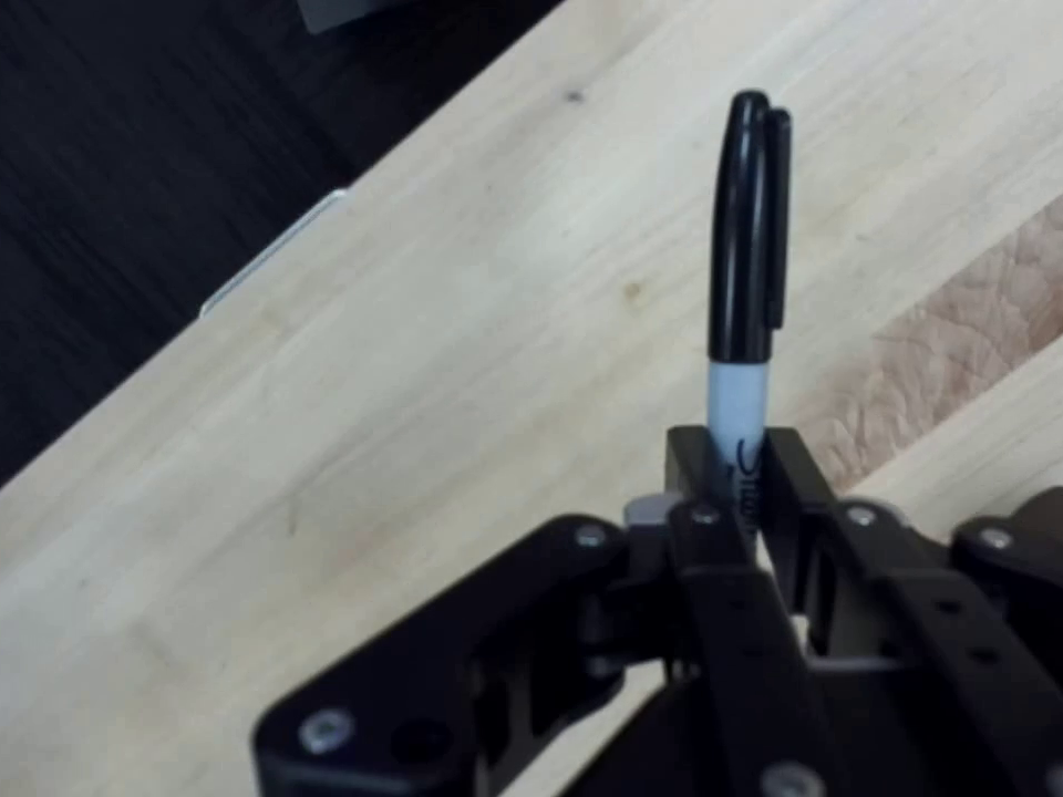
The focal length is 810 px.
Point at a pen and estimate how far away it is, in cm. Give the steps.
Location: (755, 162)
Edge pixels: (710, 309), (782, 312)
Size in the image = sqrt((782 - 710)^2 + (312 - 309)^2) = 72 px
Real size: about 1.4 cm
Distance from the camera = focal length * real size / size in the image = 810 * 1.4 / 72 = 15.8 cm
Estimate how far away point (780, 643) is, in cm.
9.1
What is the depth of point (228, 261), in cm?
112.2
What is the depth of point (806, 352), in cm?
28.5
